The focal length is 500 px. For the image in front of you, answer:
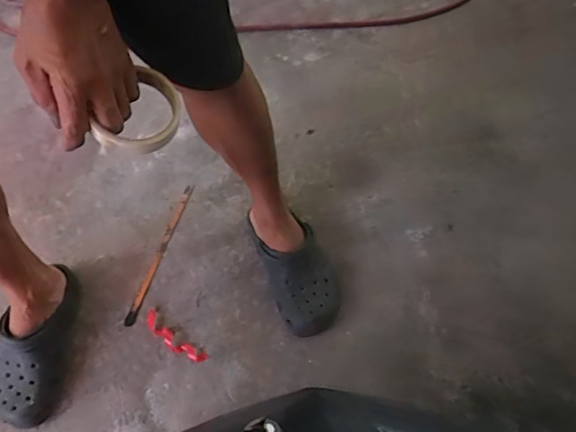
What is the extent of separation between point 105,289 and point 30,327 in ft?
0.490

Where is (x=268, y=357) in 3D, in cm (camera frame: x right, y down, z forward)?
(-3.3, 24.1, 85.2)

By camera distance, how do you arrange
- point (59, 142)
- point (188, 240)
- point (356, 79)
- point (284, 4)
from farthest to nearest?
point (284, 4) → point (356, 79) → point (59, 142) → point (188, 240)

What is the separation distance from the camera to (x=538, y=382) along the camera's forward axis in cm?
85.7

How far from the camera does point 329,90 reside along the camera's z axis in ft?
3.870

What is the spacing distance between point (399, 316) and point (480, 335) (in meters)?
0.151

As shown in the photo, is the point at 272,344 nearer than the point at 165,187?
Yes

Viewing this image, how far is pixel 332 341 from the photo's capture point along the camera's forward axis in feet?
2.834

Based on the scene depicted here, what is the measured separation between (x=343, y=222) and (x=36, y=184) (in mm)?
657

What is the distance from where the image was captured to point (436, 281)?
95.6 centimetres

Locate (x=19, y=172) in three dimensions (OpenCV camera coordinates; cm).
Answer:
(-59.0, -9.6, 108.9)

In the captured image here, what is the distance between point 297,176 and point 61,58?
69.1 cm

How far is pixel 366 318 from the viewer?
89.6 centimetres

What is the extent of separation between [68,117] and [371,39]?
1.057 m

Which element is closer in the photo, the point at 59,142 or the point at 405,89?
the point at 59,142

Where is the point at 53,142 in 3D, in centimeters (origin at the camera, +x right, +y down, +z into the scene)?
(-52.2, -16.4, 110.5)

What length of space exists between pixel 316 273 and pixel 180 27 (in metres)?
0.483

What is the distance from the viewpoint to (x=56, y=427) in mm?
803

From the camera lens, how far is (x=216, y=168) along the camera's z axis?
1079mm

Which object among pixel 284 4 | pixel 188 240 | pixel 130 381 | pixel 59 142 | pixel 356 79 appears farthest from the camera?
pixel 284 4

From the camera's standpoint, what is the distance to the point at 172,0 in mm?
538

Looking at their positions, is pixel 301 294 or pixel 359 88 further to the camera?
pixel 359 88

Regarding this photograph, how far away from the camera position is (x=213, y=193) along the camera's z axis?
1.043m
